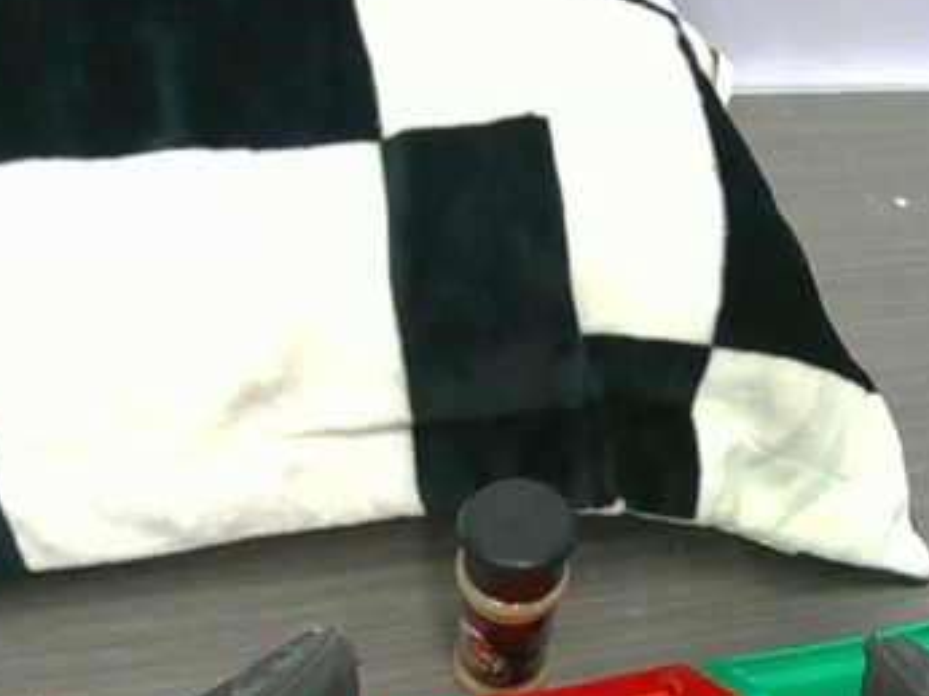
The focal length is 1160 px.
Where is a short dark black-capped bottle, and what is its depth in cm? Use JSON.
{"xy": [519, 528], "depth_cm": 39.5}
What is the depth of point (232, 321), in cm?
39.4
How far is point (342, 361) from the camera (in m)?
0.412
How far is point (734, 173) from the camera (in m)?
0.461
